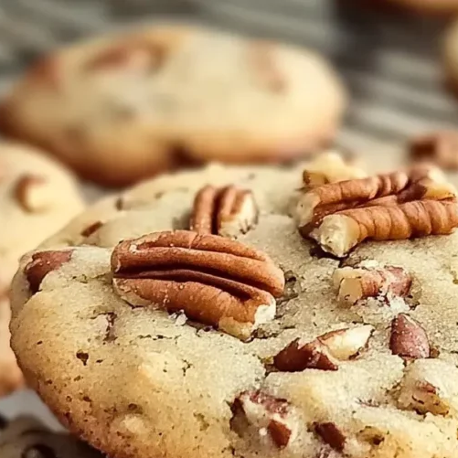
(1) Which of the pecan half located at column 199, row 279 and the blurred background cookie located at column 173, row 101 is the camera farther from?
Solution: The blurred background cookie.
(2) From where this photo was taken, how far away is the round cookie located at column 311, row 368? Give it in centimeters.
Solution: ~21.4cm.
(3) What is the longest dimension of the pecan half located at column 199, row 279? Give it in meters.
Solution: ~0.023m.
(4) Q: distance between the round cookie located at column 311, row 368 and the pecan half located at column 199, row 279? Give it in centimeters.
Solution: ~2.1cm.
